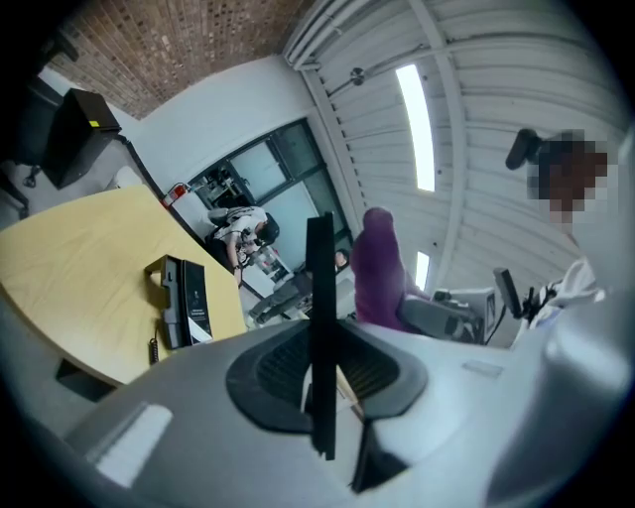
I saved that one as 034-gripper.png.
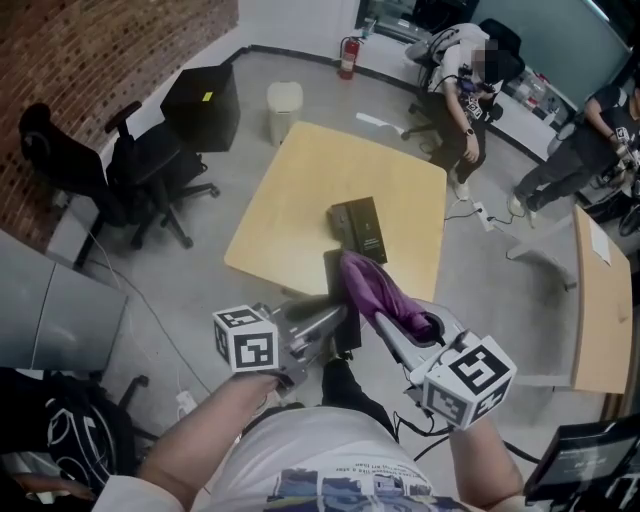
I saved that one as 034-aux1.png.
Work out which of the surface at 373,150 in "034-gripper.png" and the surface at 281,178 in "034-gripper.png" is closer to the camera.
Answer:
The surface at 373,150 in "034-gripper.png".
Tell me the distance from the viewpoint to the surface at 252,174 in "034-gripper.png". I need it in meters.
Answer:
Approx. 2.17 meters.
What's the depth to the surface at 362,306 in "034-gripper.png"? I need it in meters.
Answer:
Approx. 0.13 meters.
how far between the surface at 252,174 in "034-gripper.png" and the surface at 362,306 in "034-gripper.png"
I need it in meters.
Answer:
Approx. 2.64 meters.
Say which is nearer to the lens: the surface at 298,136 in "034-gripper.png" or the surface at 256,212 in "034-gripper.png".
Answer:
The surface at 256,212 in "034-gripper.png".
